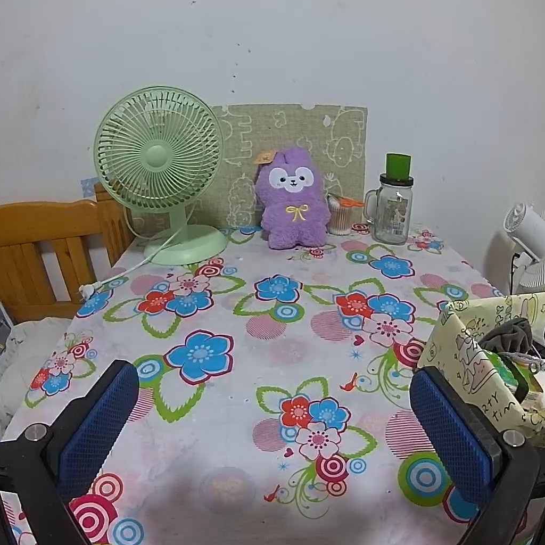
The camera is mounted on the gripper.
Would the purple plush toy be narrow enough for fingers opened to 6 cm?
Answer:
no
If the robot picked up the green fan, which horizontal direction would it need to carry it to reach the purple plush toy?
Answer:
right
Express, in the camera's frame, the shift needed to bring the pale yellow fabric box at pixel x=453, y=350 to the location of the purple plush toy at pixel x=296, y=216: left/right, up/down, forward/back. In cm, please. Positive means right and up and forward.
Answer:
[-11.9, 17.9, 37.4]
To get to the green fan, what vertical direction in the photo does the pale yellow fabric box at pixel x=453, y=350 need to move in?
Answer:
up
Quick one: is the green fan closer to the lens than the pale yellow fabric box at pixel x=453, y=350, or farther?
Answer:
farther
